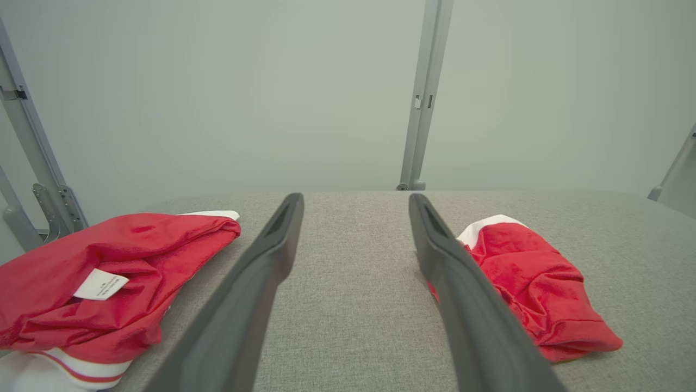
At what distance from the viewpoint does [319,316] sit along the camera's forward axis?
25.2 centimetres

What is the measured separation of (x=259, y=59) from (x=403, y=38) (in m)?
0.351

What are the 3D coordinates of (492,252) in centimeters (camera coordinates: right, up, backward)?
(15.9, -7.2, -29.0)

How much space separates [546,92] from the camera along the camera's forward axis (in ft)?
2.432

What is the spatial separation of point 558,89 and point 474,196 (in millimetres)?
527

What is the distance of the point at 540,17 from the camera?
25.64 inches

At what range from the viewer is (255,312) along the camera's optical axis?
6.4 centimetres

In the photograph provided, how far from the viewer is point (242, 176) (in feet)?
2.471

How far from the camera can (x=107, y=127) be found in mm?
656

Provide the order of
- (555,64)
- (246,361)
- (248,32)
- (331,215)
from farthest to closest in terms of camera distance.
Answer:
(555,64), (248,32), (331,215), (246,361)

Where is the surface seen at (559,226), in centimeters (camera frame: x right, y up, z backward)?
(33.0, -6.1, -40.5)

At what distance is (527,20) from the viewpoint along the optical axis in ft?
2.141

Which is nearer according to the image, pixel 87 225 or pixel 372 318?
pixel 372 318

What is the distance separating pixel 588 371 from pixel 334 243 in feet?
0.897

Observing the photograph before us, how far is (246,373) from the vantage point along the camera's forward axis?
60 mm

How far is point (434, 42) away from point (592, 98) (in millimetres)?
532

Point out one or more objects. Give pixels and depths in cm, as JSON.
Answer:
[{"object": "garment", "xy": [535, 286], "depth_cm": 24.5}]

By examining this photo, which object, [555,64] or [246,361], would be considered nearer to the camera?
[246,361]
